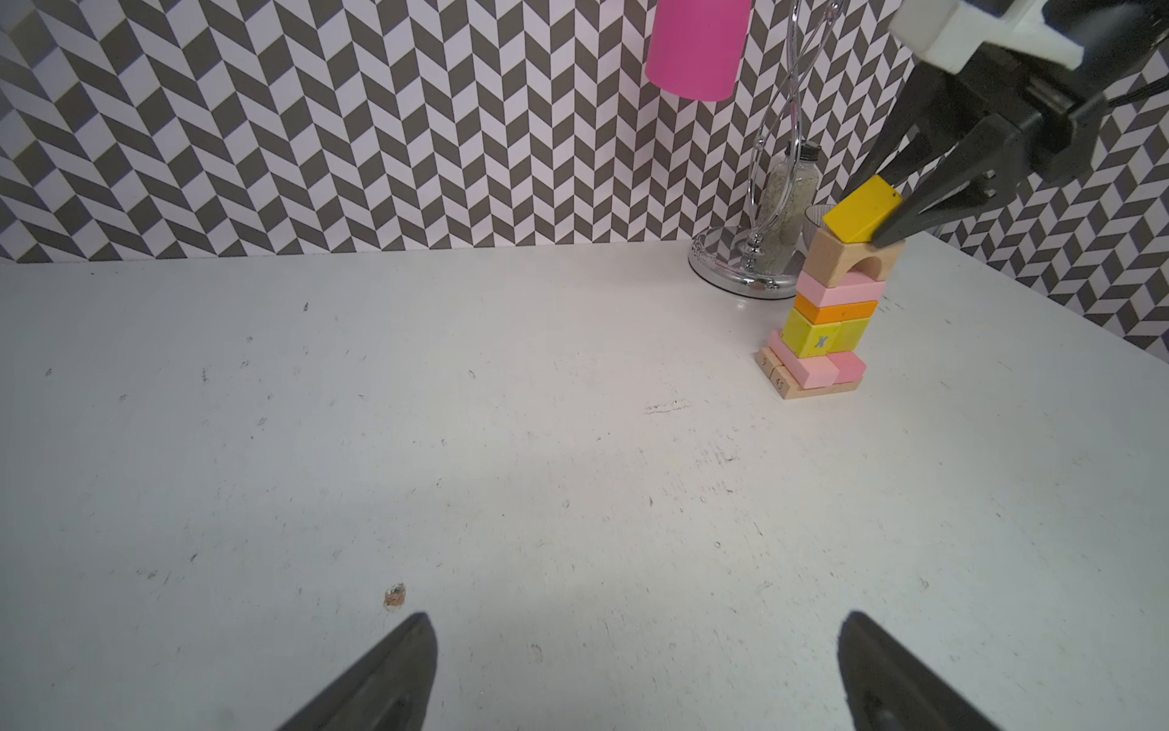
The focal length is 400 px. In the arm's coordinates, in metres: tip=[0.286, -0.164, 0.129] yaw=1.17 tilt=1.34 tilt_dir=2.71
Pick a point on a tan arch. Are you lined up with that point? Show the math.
Tan arch: at (848, 259)
Where the gripper would land, going straight down: below the image
Offset right in the image ≈ 0.158 m
Offset up in the image ≈ 0.242 m
Image right, in the arm's axes = (cos(yaw), sin(yaw)) = (cos(1.17), sin(1.17)) = (0.390, 0.921)
Image up, in the arm's axes = (-sin(yaw), cos(yaw)) = (-0.921, 0.390)
Move = offset right × image right + offset up × image up = 0.158 × (0.390, 0.921) + 0.242 × (-0.921, 0.390) = (-0.161, 0.240) m
Target = tip + move = (0.286, -0.164) + (-0.161, 0.240) = (0.125, 0.076) m
Length of the move = √((-0.161)² + 0.240²) = 0.289 m
Lined up (within 0.02 m)? 0.289 ≥ 0.02, so no
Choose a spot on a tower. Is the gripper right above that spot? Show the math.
Tower: at (822, 323)
Where the gripper would land, going straight down: below the image
Offset right in the image ≈ 0.161 m
Offset up in the image ≈ 0.244 m
Image right, in the arm's axes = (cos(yaw), sin(yaw)) = (cos(1.17), sin(1.17)) = (0.390, 0.921)
Image up, in the arm's axes = (-sin(yaw), cos(yaw)) = (-0.921, 0.390)
Move = offset right × image right + offset up × image up = 0.161 × (0.390, 0.921) + 0.244 × (-0.921, 0.390) = (-0.162, 0.243) m
Target = tip + move = (0.286, -0.164) + (-0.162, 0.243) = (0.124, 0.079) m
Length of the move = √((-0.162)² + 0.243²) = 0.292 m
Lined up (within 0.02 m)? 0.292 ≥ 0.02, so no
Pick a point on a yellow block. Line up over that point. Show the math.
Yellow block: at (862, 209)
Where the gripper would land, going straight down: below the image
Offset right in the image ≈ 0.162 m
Offset up in the image ≈ 0.258 m
Image right, in the arm's axes = (cos(yaw), sin(yaw)) = (cos(1.17), sin(1.17)) = (0.390, 0.921)
Image up, in the arm's axes = (-sin(yaw), cos(yaw)) = (-0.921, 0.390)
Move = offset right × image right + offset up × image up = 0.162 × (0.390, 0.921) + 0.258 × (-0.921, 0.390) = (-0.174, 0.250) m
Target = tip + move = (0.286, -0.164) + (-0.174, 0.250) = (0.112, 0.086) m
Length of the move = √((-0.174)² + 0.250²) = 0.305 m
Lined up already (within 0.02 m)? 0.305 ≥ 0.02, so no
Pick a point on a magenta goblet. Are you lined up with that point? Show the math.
Magenta goblet: at (693, 44)
Where the gripper would land, going straight down: below the image
Offset right in the image ≈ 0.048 m
Offset up in the image ≈ 0.395 m
Image right, in the arm's axes = (cos(yaw), sin(yaw)) = (cos(1.17), sin(1.17)) = (0.390, 0.921)
Image up, in the arm's axes = (-sin(yaw), cos(yaw)) = (-0.921, 0.390)
Move = offset right × image right + offset up × image up = 0.048 × (0.390, 0.921) + 0.395 × (-0.921, 0.390) = (-0.345, 0.198) m
Target = tip + move = (0.286, -0.164) + (-0.345, 0.198) = (-0.059, 0.034) m
Length of the move = √((-0.345)² + 0.198²) = 0.398 m
Lined up (within 0.02 m)? 0.398 ≥ 0.02, so no
